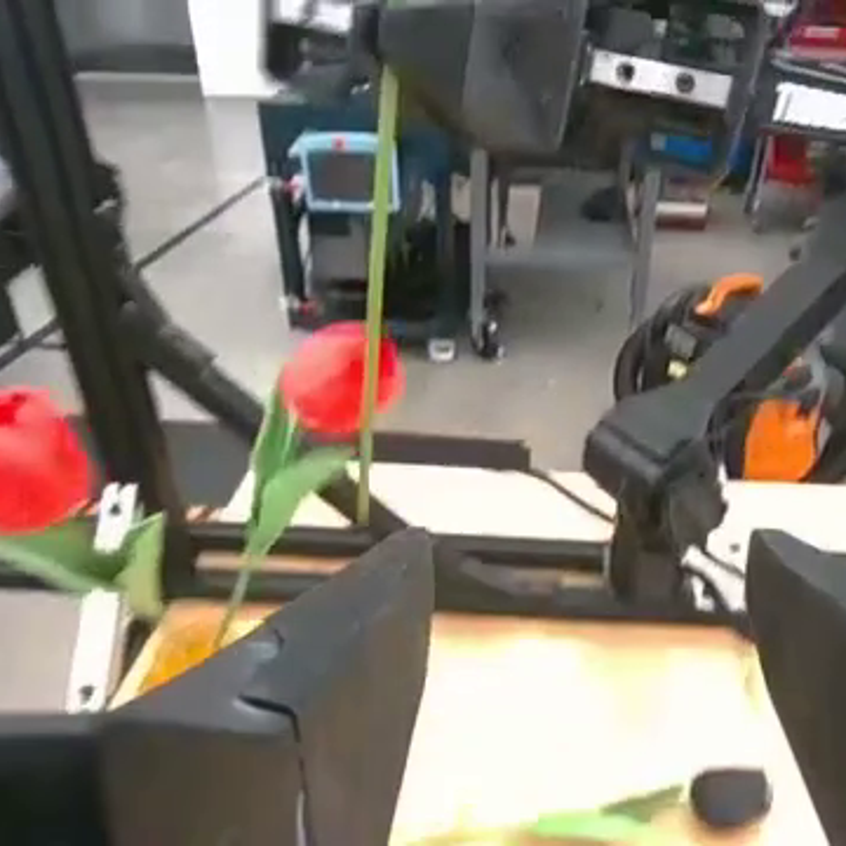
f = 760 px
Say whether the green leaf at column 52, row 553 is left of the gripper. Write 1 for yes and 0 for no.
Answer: 1
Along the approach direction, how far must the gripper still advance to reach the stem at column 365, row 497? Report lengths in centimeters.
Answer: 37.2 centimeters.
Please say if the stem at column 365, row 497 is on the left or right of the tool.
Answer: Left.
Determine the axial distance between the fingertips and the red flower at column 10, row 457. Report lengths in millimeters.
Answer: 95 millimeters.
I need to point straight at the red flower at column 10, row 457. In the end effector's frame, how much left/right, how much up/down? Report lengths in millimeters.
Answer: 152 millimeters to the left, 25 millimeters down.
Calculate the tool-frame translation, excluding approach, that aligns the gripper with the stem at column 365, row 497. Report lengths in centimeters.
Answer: 11.9 centimeters to the left, 17.1 centimeters down.
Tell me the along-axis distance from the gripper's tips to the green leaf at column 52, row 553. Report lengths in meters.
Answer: 0.132 meters.
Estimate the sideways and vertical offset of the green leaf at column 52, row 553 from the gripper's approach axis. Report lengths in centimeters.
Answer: 17.3 centimeters to the left, 7.6 centimeters down.
